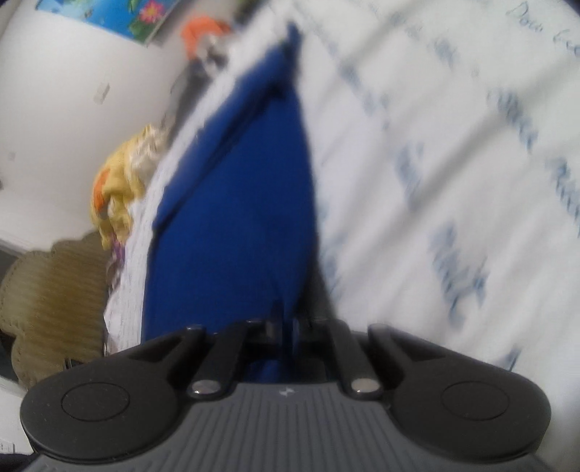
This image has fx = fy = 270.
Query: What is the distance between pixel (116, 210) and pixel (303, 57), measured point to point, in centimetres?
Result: roughly 113.3 cm
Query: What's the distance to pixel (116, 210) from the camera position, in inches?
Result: roughly 41.9 in
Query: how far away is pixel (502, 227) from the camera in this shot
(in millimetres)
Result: roughly 86 mm
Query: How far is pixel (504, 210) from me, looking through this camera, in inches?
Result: roughly 3.4 in
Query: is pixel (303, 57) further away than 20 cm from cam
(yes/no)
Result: yes
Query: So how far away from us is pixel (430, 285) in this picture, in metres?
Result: roughly 0.108 m
